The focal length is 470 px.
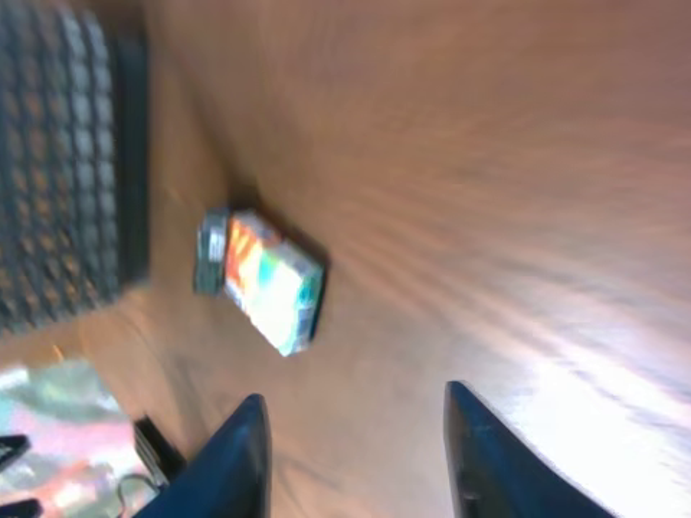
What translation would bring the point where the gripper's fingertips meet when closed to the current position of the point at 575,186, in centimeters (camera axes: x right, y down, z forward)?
(10.7, -6.8, 12.1)

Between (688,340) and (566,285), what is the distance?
5.3 centimetres

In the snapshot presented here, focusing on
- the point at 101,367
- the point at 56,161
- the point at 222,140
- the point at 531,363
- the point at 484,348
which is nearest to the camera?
the point at 531,363

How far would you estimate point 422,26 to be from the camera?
0.261m

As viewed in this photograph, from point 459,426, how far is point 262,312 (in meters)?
0.308

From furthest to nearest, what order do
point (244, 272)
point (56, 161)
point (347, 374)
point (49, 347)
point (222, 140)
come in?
point (49, 347) → point (56, 161) → point (222, 140) → point (244, 272) → point (347, 374)

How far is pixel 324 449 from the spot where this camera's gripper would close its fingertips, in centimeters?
32.5

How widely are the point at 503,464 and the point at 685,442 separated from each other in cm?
19.0

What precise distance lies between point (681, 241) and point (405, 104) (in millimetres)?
160

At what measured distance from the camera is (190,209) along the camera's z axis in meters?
0.507

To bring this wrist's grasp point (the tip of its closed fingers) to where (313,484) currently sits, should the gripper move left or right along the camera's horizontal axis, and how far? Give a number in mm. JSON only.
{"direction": "left", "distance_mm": 28}

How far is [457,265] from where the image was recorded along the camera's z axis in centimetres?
27.0

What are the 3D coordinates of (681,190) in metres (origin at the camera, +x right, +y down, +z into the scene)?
(0.135, -0.028, 0.186)

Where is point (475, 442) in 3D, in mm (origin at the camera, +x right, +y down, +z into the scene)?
(20, 28, 72)

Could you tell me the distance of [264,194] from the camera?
15.78 inches

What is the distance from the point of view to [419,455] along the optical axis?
1.032 feet

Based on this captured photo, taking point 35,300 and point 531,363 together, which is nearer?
point 531,363

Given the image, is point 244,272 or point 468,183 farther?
point 244,272

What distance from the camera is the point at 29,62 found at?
442 millimetres

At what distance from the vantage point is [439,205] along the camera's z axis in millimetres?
272

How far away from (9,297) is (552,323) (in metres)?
0.542

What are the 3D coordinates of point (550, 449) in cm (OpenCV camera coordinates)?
(10.8, 10.0, 24.5)

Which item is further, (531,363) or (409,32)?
(409,32)

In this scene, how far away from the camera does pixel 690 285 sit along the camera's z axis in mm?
189

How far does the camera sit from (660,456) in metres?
0.207

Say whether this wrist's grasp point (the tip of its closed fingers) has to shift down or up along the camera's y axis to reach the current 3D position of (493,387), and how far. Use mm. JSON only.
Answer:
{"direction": "down", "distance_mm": 39}

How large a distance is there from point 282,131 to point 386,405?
0.222m
